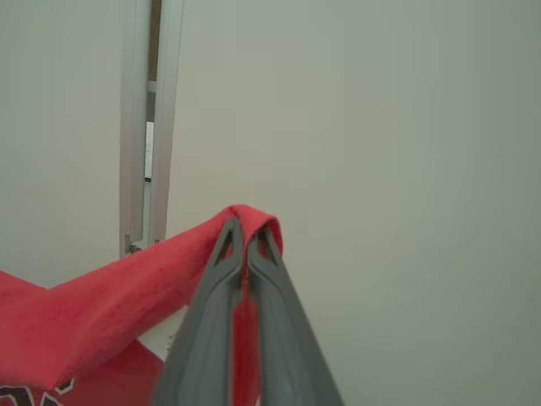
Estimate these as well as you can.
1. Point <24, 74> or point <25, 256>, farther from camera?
point <25, 256>
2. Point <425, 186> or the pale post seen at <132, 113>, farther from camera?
point <425, 186>
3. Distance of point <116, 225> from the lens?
roughly 46.0 cm
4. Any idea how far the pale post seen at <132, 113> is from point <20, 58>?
roughly 19.5 cm
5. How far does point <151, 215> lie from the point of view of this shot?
roughly 46.1 cm
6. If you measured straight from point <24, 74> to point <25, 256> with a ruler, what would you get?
roughly 31.9 cm
